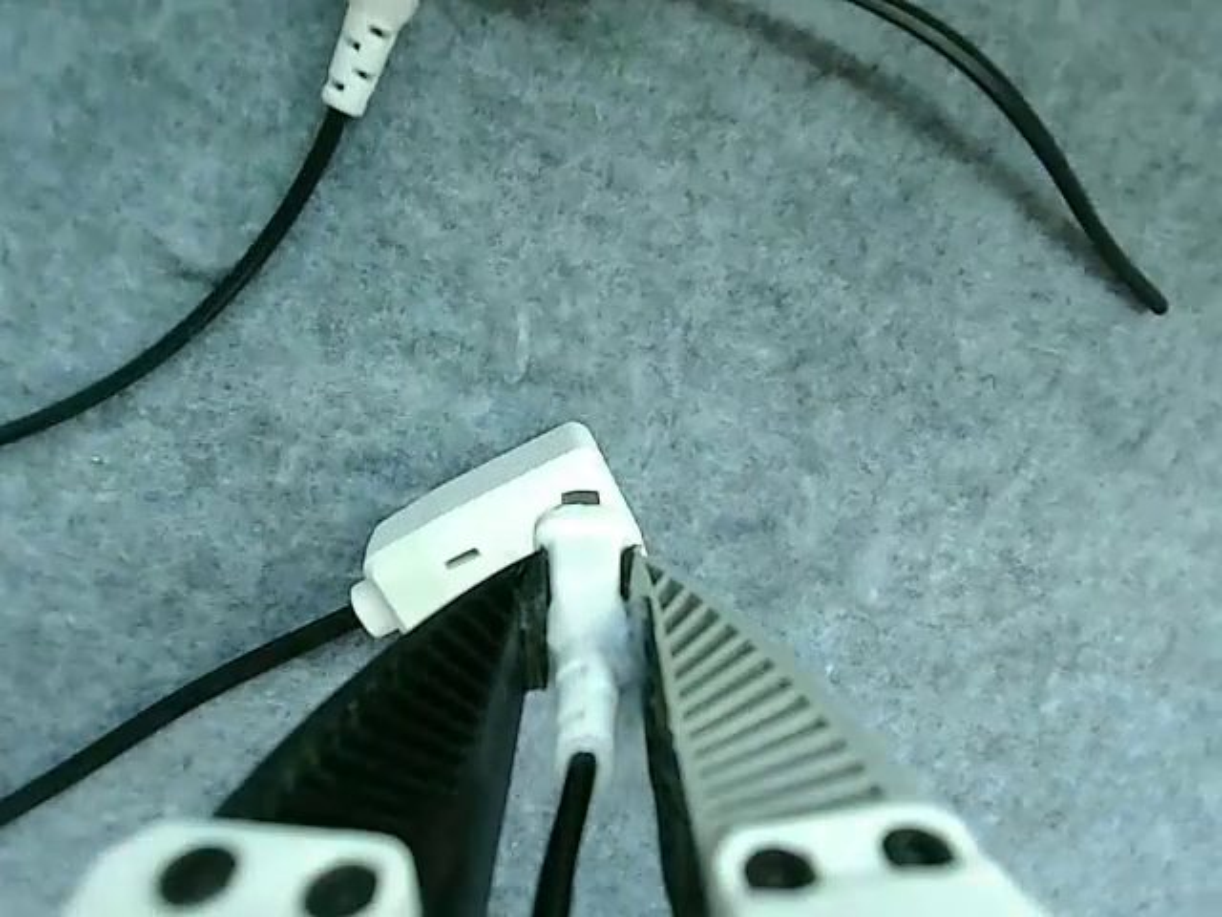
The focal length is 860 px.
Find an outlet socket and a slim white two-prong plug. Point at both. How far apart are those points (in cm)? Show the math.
Outlet socket: at (478, 535), depth: about 16.0 cm
Slim white two-prong plug: at (577, 650), depth: about 12.3 cm
Gap in the image plane: about 2.4 cm
Depth gap = 16.0 - 12.3 = 3.7 cm
Distance = sqrt(gap in the image plane^2 + depth gap^2) = sqrt(2.4^2 + 3.7^2) = 4.4 cm
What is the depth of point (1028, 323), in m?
0.19
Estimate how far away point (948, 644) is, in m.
0.21
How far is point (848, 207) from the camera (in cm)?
17.7
